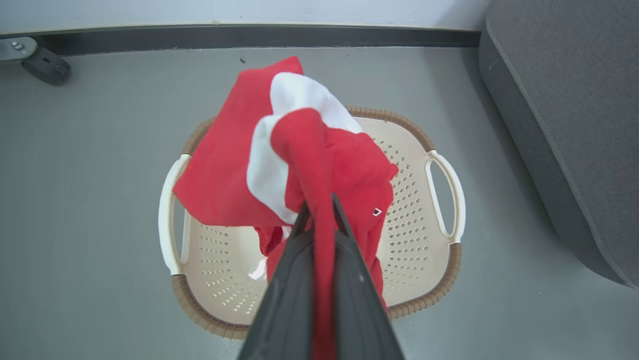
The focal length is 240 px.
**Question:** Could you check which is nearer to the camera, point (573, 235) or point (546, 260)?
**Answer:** point (573, 235)

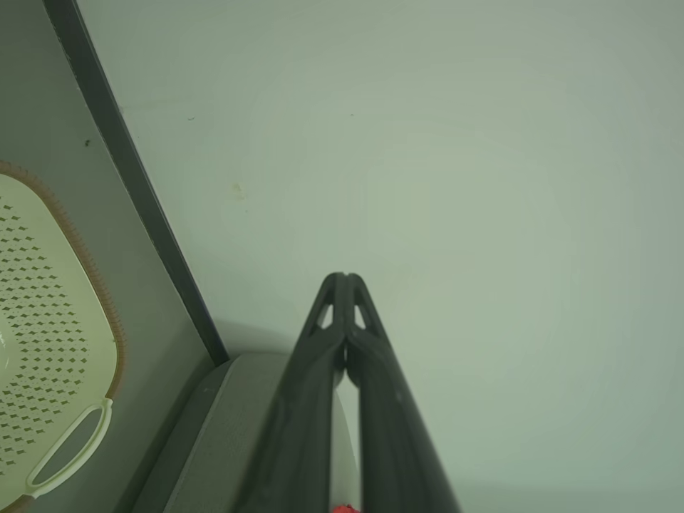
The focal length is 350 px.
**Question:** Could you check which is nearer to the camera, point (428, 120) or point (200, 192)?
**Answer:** point (428, 120)

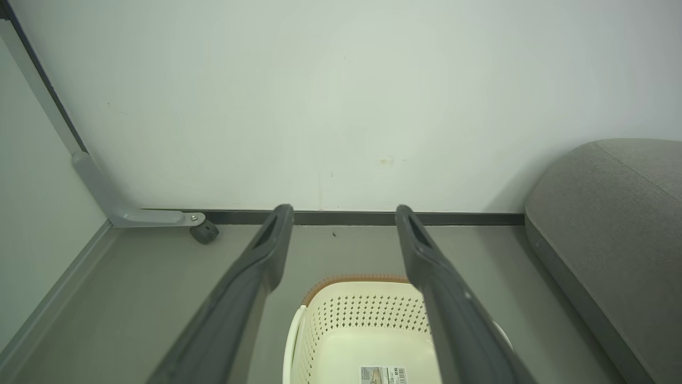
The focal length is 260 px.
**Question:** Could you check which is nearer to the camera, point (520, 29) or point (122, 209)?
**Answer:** point (520, 29)

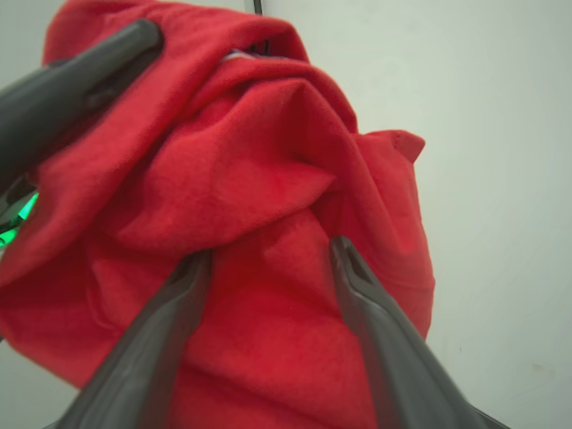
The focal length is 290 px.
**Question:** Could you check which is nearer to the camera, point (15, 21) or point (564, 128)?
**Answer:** point (564, 128)

